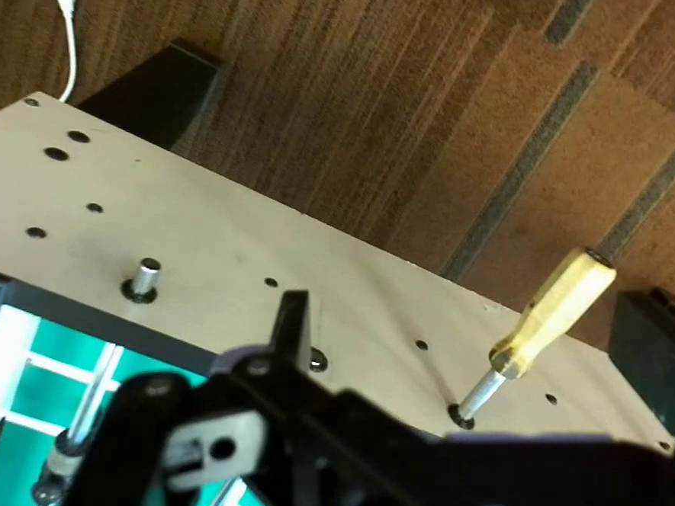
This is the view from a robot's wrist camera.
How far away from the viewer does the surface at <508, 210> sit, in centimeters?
about 136.3 centimeters
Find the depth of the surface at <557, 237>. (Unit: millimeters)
about 1403 millimeters
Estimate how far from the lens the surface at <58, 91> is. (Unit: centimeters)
about 122.6 centimeters
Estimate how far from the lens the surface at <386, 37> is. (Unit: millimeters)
about 1158 millimeters
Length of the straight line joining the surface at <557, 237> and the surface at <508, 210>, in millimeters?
about 159 millimeters
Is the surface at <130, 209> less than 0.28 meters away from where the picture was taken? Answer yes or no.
no
